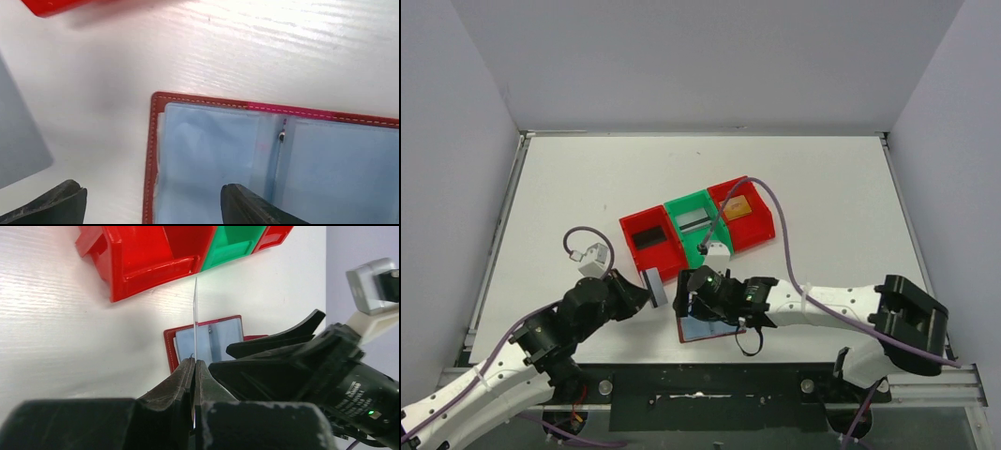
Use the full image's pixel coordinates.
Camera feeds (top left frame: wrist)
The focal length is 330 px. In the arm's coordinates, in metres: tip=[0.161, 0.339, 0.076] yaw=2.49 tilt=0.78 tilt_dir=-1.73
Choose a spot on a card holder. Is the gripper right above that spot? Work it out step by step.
Card holder: pixel (295, 180)
Where the gripper would land: (192, 163)
Offset right in the image ≈ 0.058 m
Offset up in the image ≈ -0.005 m
Image right, in the arm's axes = (cos(yaw), sin(yaw)) = (cos(2.49), sin(2.49)) = (-0.795, 0.606)
Image up, in the arm's axes = (-sin(yaw), cos(yaw)) = (-0.606, -0.795)
Move = offset right × image right + offset up × image up = 0.058 × (-0.795, 0.606) + (-0.005) × (-0.606, -0.795) = (-0.043, 0.039) m
Goal = tip + move = (0.161, 0.339) + (-0.043, 0.039) = (0.118, 0.378) m
Length of the move = √((-0.043)² + 0.039²) = 0.058 m
Lined up (within 0.02 m)? 0.058 ≥ 0.02, so no
